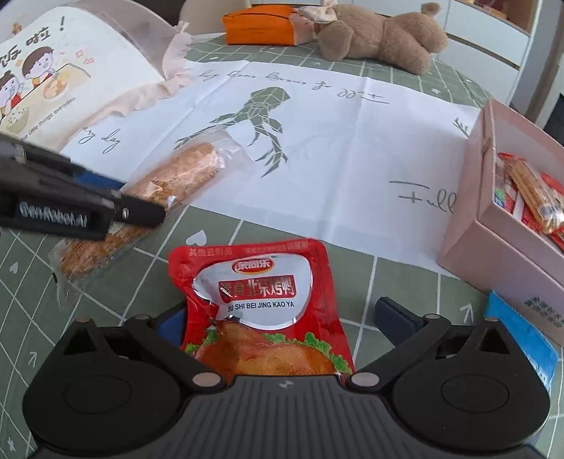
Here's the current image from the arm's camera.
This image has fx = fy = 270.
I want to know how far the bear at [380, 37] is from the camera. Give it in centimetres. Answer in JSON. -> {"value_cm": 33.1}
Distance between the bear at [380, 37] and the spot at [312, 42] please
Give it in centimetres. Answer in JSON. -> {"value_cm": 16.1}
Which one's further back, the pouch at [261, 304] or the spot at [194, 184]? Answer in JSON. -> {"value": "spot at [194, 184]"}
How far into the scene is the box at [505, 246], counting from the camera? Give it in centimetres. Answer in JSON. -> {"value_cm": 11.5}
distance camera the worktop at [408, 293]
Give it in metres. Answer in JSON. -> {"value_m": 0.154}
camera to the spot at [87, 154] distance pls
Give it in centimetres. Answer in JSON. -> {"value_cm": 25.4}
